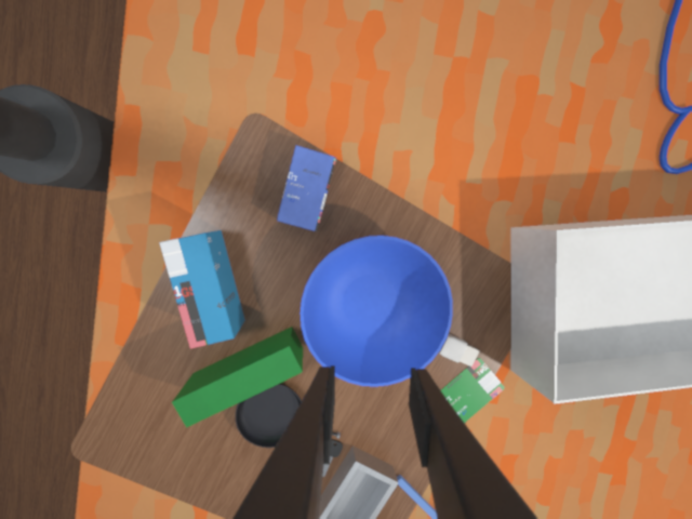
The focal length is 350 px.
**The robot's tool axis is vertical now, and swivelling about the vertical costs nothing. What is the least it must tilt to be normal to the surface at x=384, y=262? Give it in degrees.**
38 degrees.

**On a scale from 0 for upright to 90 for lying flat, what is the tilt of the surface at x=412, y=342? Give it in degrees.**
39 degrees.

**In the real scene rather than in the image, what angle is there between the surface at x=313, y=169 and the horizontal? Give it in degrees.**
0 degrees.

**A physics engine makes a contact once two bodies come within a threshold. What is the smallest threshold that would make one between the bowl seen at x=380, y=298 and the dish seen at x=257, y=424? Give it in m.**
0.060 m.

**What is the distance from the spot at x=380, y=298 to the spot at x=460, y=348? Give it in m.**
0.108 m.

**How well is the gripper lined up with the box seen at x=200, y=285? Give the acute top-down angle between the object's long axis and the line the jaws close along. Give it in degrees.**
77 degrees.

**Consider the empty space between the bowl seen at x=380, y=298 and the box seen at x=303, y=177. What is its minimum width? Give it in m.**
0.029 m.

